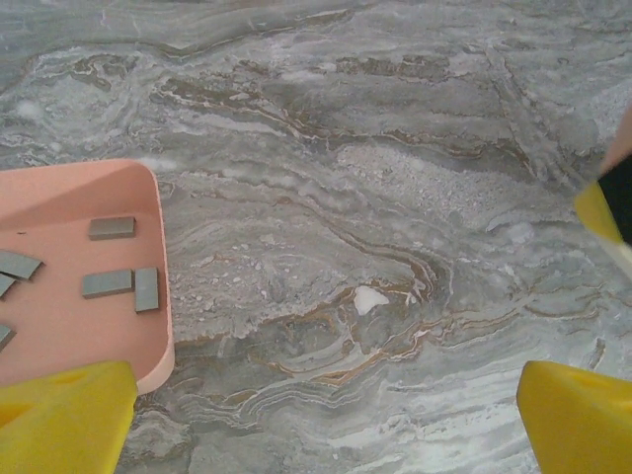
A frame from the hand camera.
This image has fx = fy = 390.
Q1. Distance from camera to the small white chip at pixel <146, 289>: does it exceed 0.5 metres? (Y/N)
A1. N

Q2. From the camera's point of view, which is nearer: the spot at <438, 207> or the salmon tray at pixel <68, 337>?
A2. The salmon tray at pixel <68, 337>

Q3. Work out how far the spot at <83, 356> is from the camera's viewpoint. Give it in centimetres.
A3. Approximately 20.4 centimetres

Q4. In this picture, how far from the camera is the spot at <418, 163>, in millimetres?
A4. Approximately 311 millimetres

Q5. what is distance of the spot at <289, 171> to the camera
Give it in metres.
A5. Approximately 0.290 metres

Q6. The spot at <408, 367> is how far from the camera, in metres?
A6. Approximately 0.223 metres

